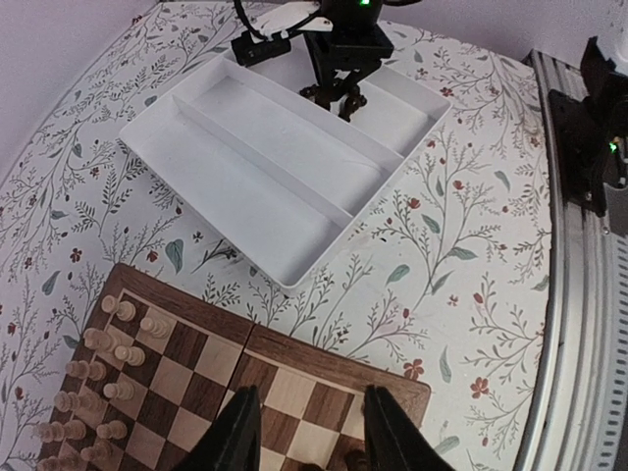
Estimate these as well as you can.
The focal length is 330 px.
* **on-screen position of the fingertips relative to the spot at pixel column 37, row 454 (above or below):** above
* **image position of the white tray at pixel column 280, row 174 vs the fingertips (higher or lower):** higher
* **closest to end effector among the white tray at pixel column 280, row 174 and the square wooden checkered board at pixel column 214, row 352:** square wooden checkered board
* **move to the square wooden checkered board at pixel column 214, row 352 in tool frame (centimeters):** left 7.4, down 9.7, forward 11.0
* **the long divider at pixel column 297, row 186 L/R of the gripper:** left
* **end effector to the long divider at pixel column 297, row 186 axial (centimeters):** 22.7
